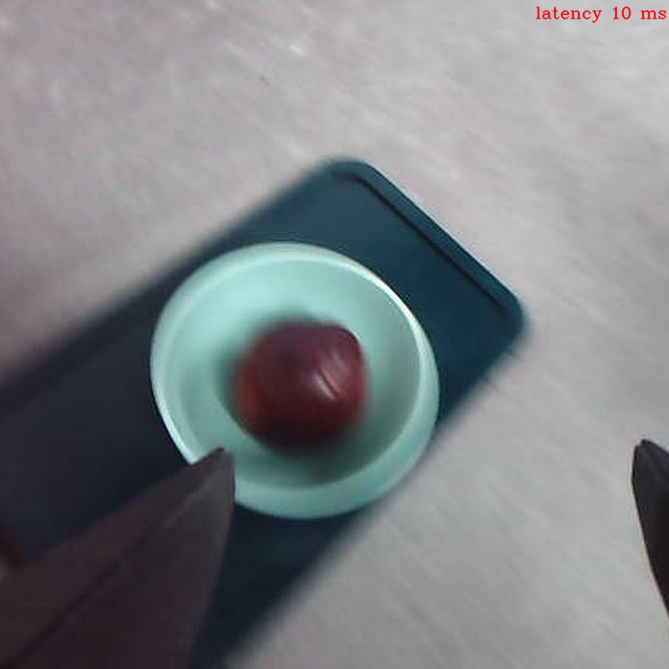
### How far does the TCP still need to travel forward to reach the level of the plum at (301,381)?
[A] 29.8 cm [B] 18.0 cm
[B]

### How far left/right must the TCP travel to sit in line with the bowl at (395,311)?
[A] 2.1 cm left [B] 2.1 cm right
[A]

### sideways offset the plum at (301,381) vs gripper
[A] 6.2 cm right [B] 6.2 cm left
[B]

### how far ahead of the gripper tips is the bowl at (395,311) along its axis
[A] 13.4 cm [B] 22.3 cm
[B]

